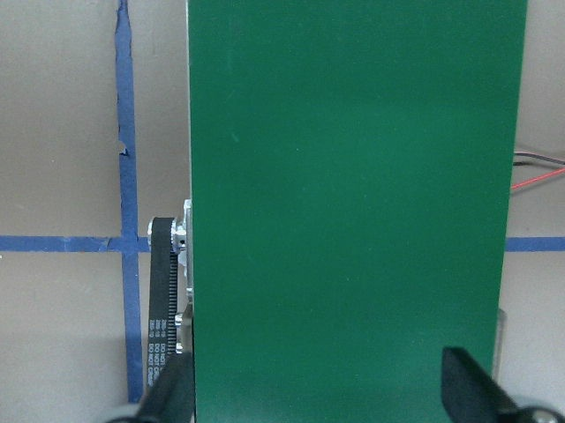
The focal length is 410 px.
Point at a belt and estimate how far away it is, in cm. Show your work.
Position in the image: (353, 176)
Opposite edges: (192, 211), (507, 211)
Size in the image = 507 - 192 = 315 px
True size: about 14.8 cm
Depth = focal length * true size / size in the image = 410 * 14.8 / 315 = 19.3 cm
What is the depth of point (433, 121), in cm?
18.7
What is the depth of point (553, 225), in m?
0.28
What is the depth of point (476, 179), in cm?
19.2
